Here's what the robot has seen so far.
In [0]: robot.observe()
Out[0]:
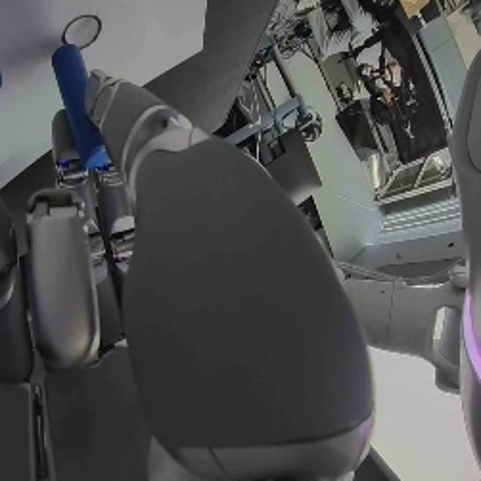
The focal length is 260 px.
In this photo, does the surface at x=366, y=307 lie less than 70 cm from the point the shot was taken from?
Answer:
Yes
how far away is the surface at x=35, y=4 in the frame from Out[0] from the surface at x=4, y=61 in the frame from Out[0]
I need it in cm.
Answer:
3.2 cm
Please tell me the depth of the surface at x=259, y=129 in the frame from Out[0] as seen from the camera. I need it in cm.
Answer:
144.6 cm
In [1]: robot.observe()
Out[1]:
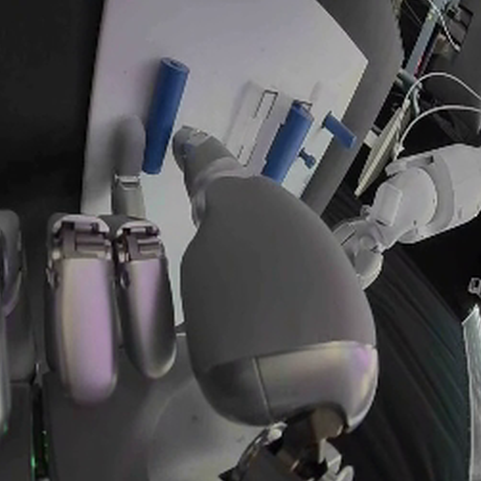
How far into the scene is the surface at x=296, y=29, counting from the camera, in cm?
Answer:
17.3 cm
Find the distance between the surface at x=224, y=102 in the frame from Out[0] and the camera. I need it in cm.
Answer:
42.9 cm
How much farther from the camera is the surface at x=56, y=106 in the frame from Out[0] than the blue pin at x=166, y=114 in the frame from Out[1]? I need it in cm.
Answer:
2.1 cm
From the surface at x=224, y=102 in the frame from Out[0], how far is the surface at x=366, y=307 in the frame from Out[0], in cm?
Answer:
37.1 cm
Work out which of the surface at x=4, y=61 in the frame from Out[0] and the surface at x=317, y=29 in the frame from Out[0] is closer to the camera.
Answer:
The surface at x=4, y=61 in the frame from Out[0]
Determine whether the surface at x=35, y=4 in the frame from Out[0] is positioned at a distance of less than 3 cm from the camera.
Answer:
No
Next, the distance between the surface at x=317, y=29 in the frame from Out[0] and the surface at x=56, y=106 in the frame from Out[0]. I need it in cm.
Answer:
308.2 cm
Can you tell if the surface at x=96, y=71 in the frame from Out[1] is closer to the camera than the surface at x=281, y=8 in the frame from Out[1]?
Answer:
Yes
